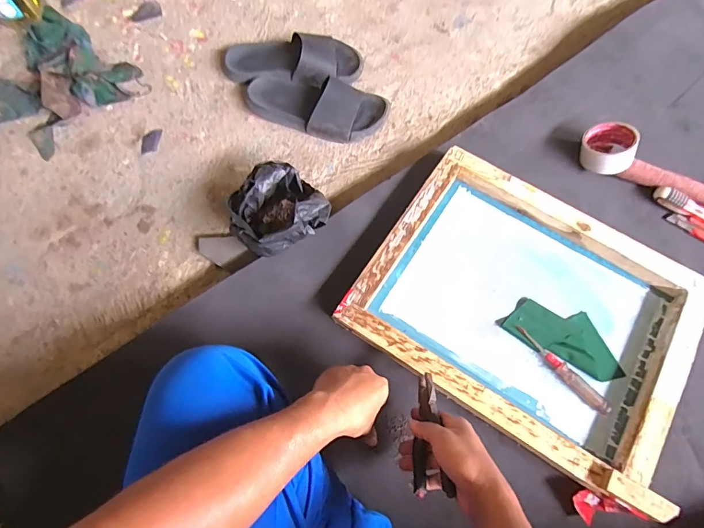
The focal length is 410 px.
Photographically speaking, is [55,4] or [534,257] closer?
[534,257]

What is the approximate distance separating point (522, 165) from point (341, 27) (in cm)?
49.9

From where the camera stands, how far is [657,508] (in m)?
0.502

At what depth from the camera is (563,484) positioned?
1.829 feet

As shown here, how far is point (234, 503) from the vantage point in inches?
14.97

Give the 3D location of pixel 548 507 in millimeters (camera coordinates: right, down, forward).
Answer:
(263, 326, 553)

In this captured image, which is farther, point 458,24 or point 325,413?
point 458,24

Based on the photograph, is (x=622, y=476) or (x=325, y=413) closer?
(x=325, y=413)

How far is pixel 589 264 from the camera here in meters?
0.683

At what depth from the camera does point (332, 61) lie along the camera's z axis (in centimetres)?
82.3

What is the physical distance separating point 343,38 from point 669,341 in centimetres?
82.1

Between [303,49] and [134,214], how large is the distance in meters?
0.447

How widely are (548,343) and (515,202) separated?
0.237 meters

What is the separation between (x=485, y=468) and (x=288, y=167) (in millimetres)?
526

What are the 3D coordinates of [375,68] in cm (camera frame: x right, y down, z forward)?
(5.0, -40.9, 86.6)

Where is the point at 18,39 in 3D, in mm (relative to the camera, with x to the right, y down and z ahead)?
(-686, -461, 851)

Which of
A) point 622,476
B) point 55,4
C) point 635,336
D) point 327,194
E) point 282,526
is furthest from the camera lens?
point 55,4

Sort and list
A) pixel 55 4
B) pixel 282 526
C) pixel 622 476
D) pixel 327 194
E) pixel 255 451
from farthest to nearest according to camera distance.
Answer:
1. pixel 55 4
2. pixel 327 194
3. pixel 622 476
4. pixel 282 526
5. pixel 255 451

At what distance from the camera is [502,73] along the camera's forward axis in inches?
34.06

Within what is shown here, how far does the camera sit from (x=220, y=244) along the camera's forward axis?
722 mm

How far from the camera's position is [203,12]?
0.903 metres

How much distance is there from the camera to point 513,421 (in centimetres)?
56.2

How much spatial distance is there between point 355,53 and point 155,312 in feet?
2.056
